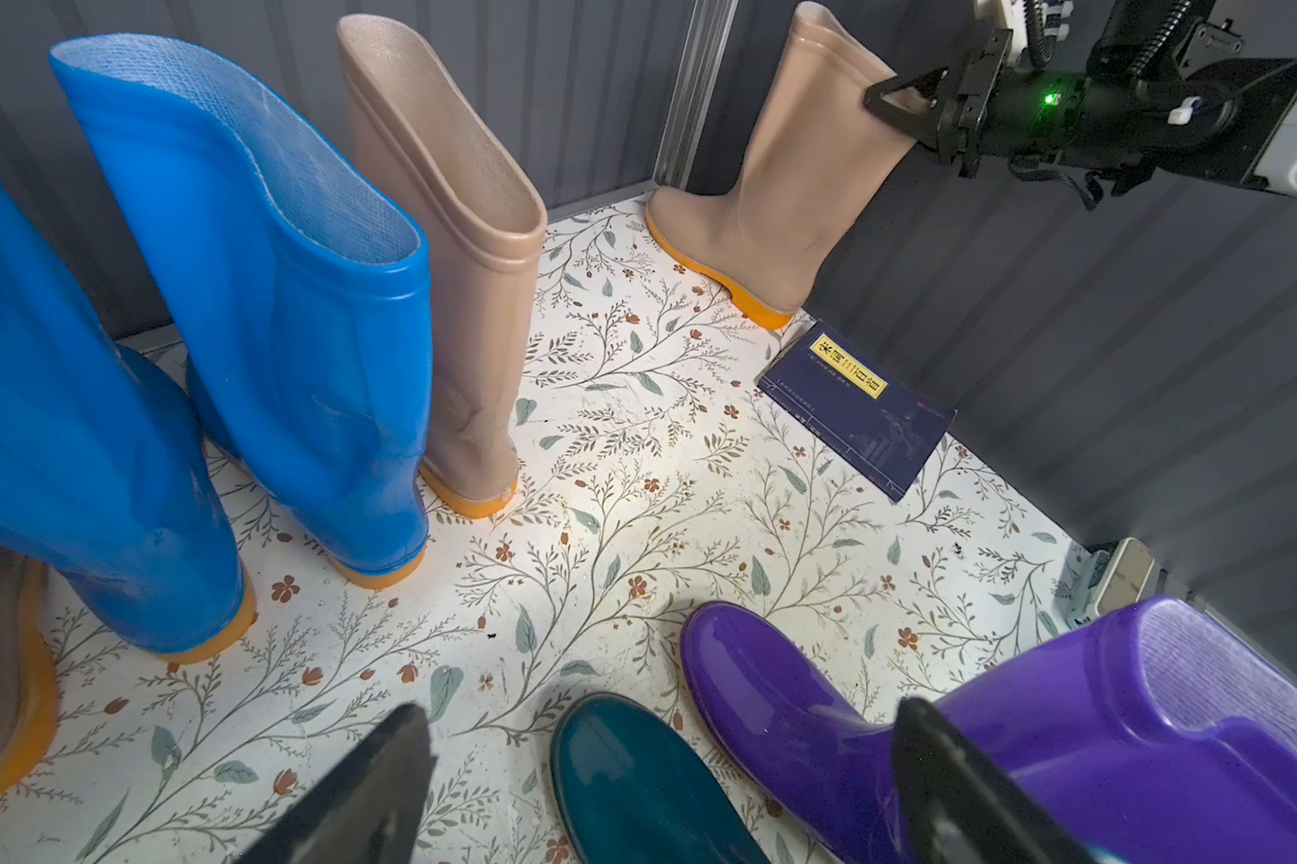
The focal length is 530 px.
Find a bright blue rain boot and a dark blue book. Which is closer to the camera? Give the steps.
Bright blue rain boot: at (283, 256), depth ≈ 18.4 cm
Dark blue book: at (872, 418), depth ≈ 58.2 cm
Comparison: 18.4 < 58.2
Closer to the camera: bright blue rain boot
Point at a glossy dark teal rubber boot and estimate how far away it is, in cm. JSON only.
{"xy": [660, 835], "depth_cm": 28.0}
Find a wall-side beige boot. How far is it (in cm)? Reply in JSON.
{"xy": [427, 151], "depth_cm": 22.4}
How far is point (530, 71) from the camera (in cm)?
55.9
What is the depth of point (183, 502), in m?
0.260
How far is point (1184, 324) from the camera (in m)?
0.484
